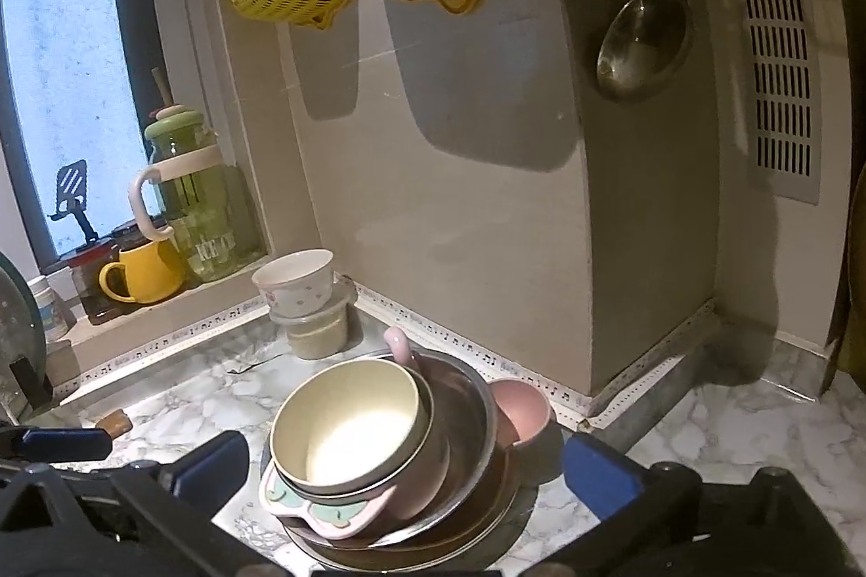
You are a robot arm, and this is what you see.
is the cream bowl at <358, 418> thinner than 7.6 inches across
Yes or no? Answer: yes
